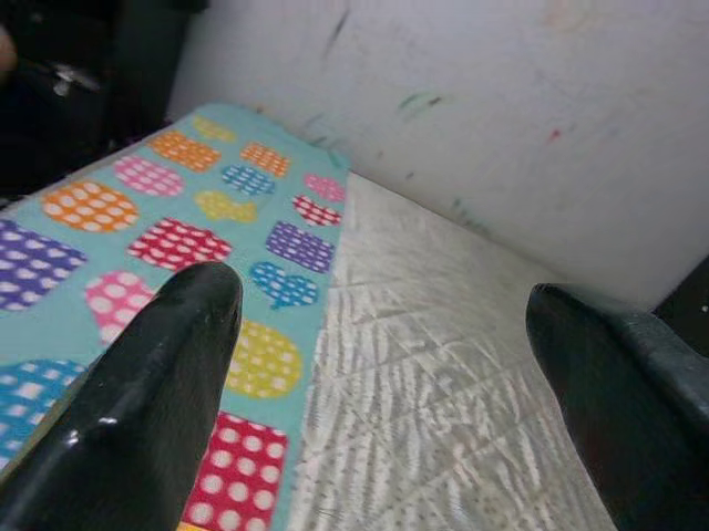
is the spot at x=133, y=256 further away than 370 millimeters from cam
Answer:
yes
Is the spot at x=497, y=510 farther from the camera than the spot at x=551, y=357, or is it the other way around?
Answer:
the spot at x=497, y=510
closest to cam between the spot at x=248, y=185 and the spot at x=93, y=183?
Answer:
the spot at x=93, y=183
